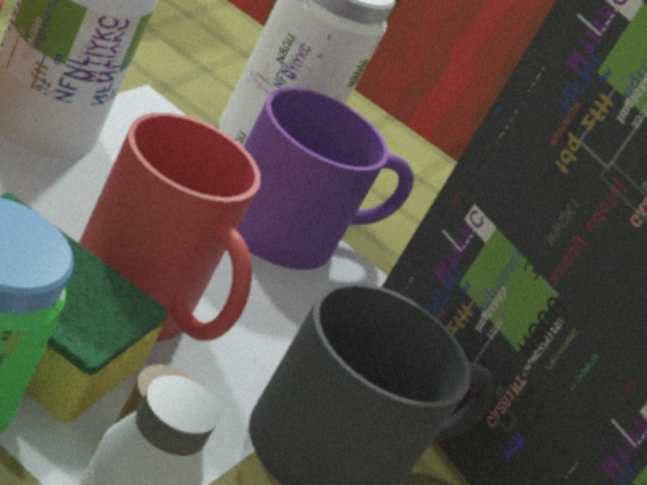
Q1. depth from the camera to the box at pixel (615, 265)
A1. The box at pixel (615, 265) sits about 0.656 metres away.

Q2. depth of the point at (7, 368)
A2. The point at (7, 368) sits about 0.563 metres away.

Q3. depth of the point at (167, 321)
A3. The point at (167, 321) sits about 0.702 metres away.

